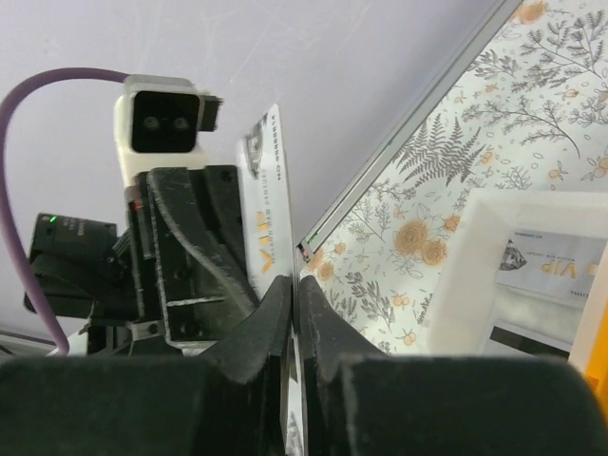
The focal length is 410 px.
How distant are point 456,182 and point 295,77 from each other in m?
0.261

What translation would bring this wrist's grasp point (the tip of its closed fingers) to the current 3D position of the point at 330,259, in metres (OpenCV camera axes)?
(0.040, 0.025, 0.436)

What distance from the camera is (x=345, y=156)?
66.5cm

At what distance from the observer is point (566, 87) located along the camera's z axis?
0.416m

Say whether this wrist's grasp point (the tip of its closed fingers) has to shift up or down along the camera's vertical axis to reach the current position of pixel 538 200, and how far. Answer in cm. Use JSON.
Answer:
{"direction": "up", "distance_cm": 4.0}

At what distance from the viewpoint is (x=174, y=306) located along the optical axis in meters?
0.222

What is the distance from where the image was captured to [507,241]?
0.382 m

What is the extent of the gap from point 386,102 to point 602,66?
29.0cm

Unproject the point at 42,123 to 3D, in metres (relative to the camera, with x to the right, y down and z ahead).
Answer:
(-0.323, -0.128, 0.499)

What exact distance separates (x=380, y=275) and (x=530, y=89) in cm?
26.4

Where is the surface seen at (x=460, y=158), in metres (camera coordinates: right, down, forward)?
(0.183, -0.082, 0.483)

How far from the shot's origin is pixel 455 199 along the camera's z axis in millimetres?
464

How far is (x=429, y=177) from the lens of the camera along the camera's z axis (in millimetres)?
506

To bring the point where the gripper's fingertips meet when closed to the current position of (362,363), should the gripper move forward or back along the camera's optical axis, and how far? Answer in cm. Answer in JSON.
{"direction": "back", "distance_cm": 11.6}

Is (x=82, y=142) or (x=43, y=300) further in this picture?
(x=82, y=142)

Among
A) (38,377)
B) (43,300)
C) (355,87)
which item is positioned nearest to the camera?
(38,377)

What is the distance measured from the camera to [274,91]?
22.45 inches

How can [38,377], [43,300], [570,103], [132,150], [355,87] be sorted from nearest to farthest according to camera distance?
[38,377], [132,150], [43,300], [570,103], [355,87]

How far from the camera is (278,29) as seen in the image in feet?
1.730

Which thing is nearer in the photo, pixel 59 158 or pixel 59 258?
pixel 59 258

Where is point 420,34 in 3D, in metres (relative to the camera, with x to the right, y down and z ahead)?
(0.167, -0.277, 0.590)

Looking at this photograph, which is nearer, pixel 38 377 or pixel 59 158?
pixel 38 377

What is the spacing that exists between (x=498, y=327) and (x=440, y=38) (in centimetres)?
43.3

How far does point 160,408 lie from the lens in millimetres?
30

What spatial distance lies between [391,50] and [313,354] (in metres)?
0.597

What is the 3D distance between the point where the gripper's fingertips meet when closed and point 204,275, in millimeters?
86

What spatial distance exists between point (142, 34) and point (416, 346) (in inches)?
18.51
